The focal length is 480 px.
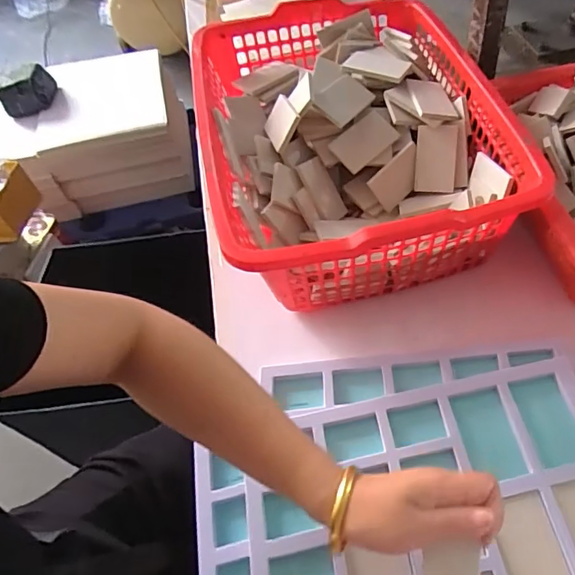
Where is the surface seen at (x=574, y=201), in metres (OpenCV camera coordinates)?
(0.368, -0.111, 0.549)

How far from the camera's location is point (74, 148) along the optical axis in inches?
58.47

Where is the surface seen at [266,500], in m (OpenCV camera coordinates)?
(-0.014, 0.197, 0.467)

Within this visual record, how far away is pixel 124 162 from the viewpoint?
5.029 ft

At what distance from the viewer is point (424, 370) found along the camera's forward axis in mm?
522

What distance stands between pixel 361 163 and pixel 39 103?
4.092 feet

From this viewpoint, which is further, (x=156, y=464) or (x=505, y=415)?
(x=156, y=464)

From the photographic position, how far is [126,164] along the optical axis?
5.043ft

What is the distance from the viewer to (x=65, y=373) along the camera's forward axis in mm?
376

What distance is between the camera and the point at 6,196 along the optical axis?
3.837 ft

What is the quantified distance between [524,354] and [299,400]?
255mm

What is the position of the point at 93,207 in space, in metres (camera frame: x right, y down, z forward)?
(-0.571, -0.255, 1.596)

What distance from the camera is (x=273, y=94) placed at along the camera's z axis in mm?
696

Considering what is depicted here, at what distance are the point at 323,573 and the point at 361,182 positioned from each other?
18.32 inches

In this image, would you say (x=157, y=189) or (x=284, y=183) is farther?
(x=157, y=189)

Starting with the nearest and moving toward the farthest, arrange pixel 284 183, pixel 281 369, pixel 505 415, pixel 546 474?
pixel 546 474, pixel 505 415, pixel 281 369, pixel 284 183

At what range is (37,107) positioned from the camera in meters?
1.525

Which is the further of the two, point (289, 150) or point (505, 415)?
point (289, 150)

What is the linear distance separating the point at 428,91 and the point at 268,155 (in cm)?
24.2

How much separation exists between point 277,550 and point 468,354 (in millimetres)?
269

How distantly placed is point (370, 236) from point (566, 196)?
30.0 cm

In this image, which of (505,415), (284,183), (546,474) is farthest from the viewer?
(284,183)

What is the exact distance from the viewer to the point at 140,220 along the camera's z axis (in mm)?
1622
